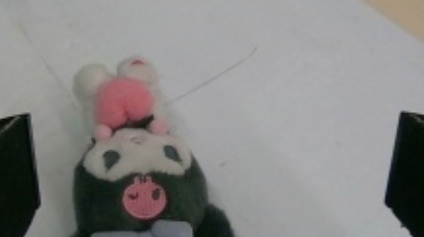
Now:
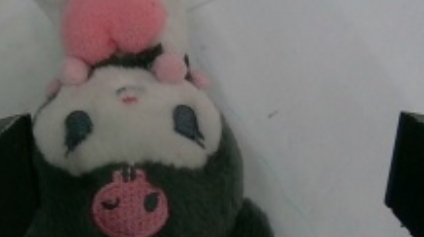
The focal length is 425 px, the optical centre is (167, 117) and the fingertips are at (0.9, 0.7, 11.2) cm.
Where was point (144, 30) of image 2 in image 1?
[144, 105]
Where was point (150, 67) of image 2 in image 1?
[148, 127]
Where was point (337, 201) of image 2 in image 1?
[270, 214]
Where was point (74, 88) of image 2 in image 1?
[106, 140]
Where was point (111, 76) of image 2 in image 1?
[126, 133]
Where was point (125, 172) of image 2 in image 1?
[140, 178]
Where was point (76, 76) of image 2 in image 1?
[106, 134]
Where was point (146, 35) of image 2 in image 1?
[145, 109]
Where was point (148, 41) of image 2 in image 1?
[146, 112]
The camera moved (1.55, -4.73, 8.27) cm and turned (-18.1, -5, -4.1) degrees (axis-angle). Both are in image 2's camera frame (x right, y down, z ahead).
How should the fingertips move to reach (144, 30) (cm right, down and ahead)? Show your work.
Same point in image 1: (144, 105)
Lens distortion: small
With the camera's turn undone = (144, 105) rotated by (18.1, 5, 4.1) degrees = (187, -36)
Parallax in y = -36 - 30 = -66 px
Pixels from centre = -36 - 117 = -153 px
Depth = (focal length * move down - pixels from centre * move ahead) / parallax = (425 * (-4.73) - (-153) * 8.27) / (-66) = (-2010.25 - (-1265.31)) / (-66) = -744.94 / (-66) = 11.3 cm
Right of the camera = (x - centre x) * depth / focal length = (144 - 167) * 11.3 / 425 = -0.6 cm
Down from the camera = (y - centre y) * depth / focal length = (30 - 117) * 11.3 / 425 = -2.3 cm
Offset = (right, down, depth) - fingertips = (-0.6, -2.3, 11.3) - (0.9, 0.7, 11.2) = (-1.5, -3.0, 0.1) cm
If I closed now, would that point be between the fingertips? no
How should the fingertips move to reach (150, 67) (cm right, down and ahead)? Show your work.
Same point in image 1: (148, 127)
Lens distortion: small
With the camera's turn undone = (148, 127) rotated by (18.1, 5, 4.1) degrees = (190, -11)
Parallax in y = -11 - 67 = -78 px
Pixels from centre = -11 - 117 = -128 px
Depth = (focal length * move down - pixels from centre * move ahead) / parallax = (425 * (-4.73) - (-128) * 8.27) / (-78) = (-2010.25 - (-1058.56)) / (-78) = -951.69 / (-78) = 12.2 cm
Right of the camera = (x - centre x) * depth / focal length = (150 - 167) * 12.2 / 425 = -0.5 cm
Down from the camera = (y - centre y) * depth / focal length = (67 - 117) * 12.2 / 425 = -1.4 cm
Offset = (right, down, depth) - fingertips = (-0.5, -1.4, 12.2) - (0.9, 0.7, 11.2) = (-1.4, -2.1, 1.0) cm
If I closed now, would that point be between the fingertips? no
